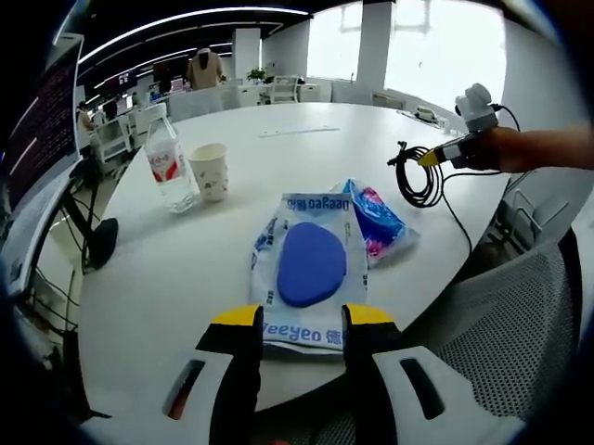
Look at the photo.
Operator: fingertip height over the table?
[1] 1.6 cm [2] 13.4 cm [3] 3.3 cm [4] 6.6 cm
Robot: [4]
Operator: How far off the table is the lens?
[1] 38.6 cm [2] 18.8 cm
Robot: [2]
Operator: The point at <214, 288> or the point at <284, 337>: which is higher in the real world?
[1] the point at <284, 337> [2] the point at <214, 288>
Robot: [1]
